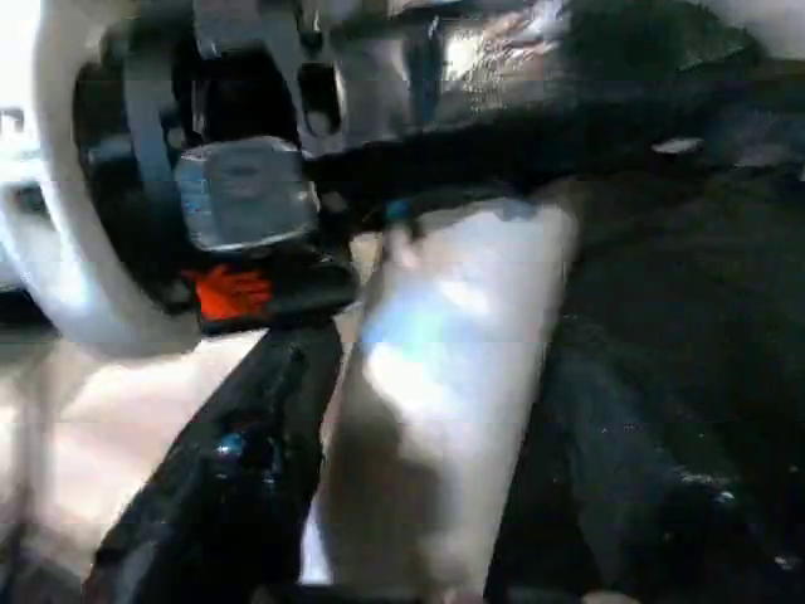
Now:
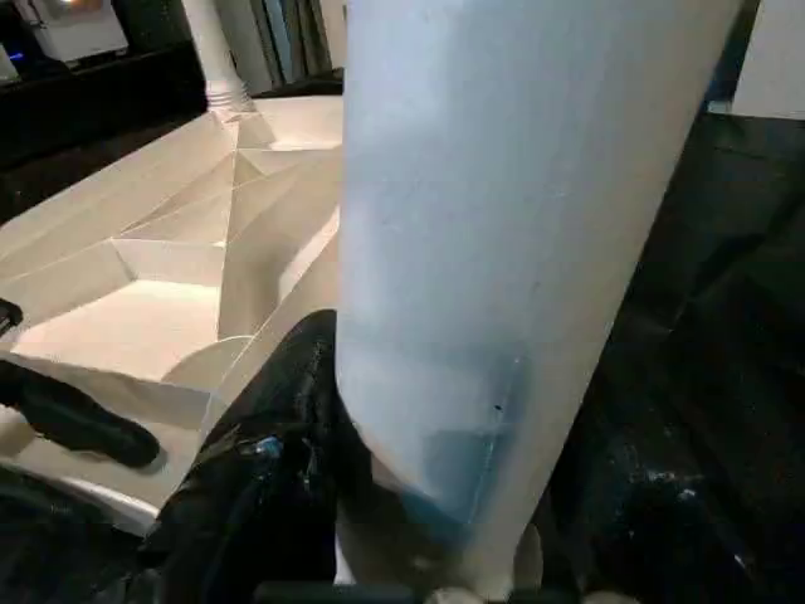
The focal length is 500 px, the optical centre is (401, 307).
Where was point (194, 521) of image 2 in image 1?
on the gripper
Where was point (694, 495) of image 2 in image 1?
on the gripper
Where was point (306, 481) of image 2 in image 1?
on the gripper
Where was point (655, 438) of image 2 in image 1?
on the gripper
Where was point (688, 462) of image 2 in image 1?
on the gripper
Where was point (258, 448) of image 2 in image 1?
on the gripper
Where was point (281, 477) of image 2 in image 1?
on the gripper
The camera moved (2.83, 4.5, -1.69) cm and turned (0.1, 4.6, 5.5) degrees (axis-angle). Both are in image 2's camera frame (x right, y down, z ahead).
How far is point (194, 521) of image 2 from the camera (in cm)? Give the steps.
Same point in image 1: it moves with the camera, so can't triangulate
Depth ≈ 5.7 cm
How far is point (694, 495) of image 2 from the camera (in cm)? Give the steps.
Same point in image 1: it moves with the camera, so can't triangulate
Depth ≈ 6.1 cm
